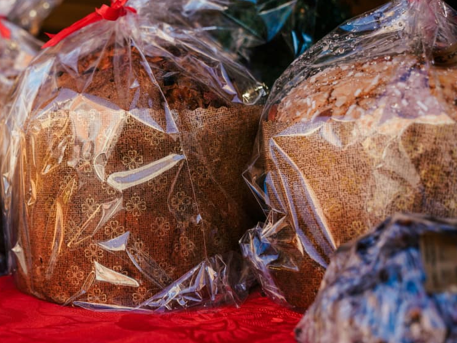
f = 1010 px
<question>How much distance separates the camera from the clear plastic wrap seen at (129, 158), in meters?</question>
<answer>0.618 meters</answer>
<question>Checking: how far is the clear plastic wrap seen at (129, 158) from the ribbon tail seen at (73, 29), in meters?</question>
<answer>0.114 meters</answer>
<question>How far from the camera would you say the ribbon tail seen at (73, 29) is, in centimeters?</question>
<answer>68.5 centimeters</answer>
